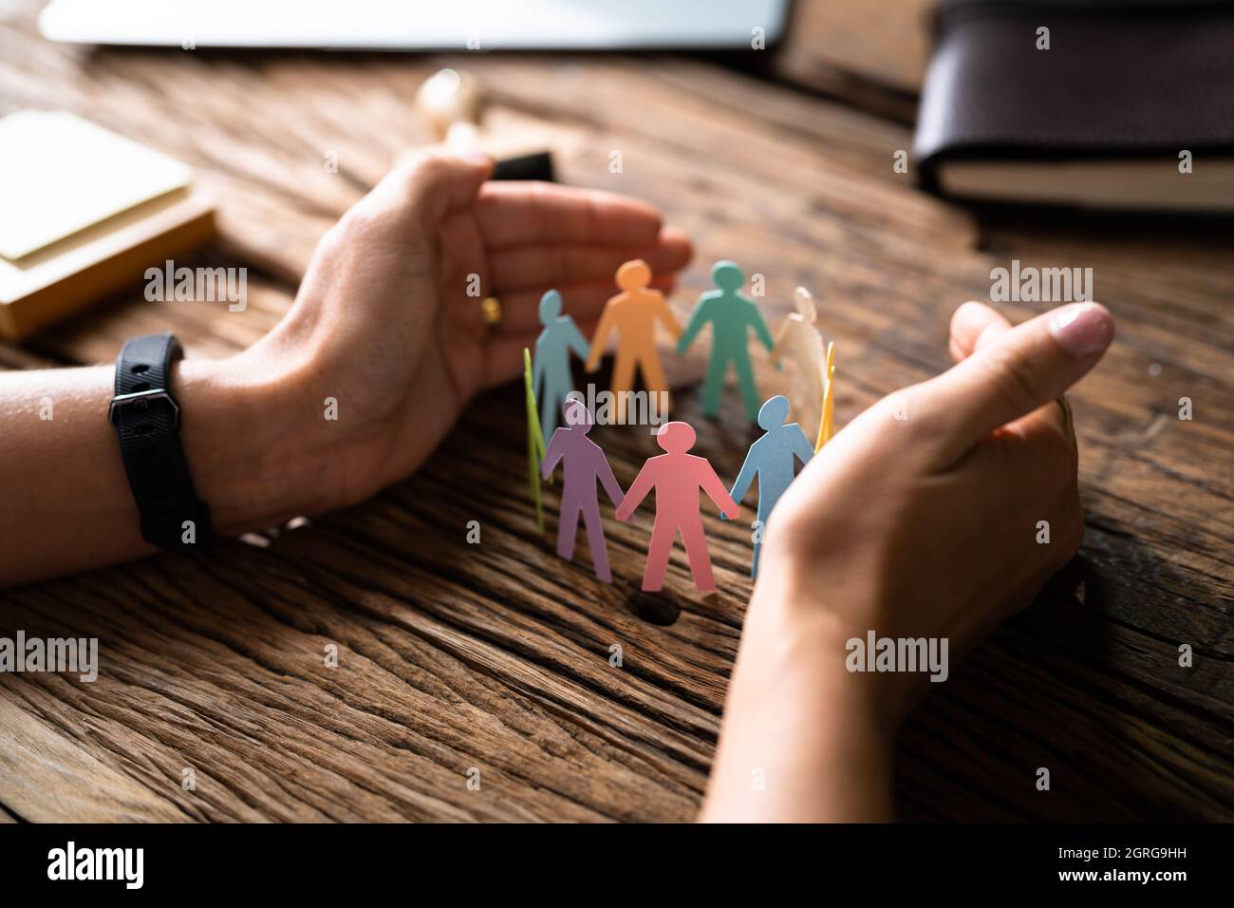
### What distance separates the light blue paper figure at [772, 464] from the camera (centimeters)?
Roughly 45.9 centimeters.

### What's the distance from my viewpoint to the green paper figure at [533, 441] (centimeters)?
Roughly 48.1 centimeters.

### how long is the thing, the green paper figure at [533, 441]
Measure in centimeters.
Roughly 5.6 centimeters.

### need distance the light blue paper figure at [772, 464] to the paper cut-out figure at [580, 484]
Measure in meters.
Roughly 0.057 meters.

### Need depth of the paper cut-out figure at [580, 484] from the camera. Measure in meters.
Roughly 0.469 meters.

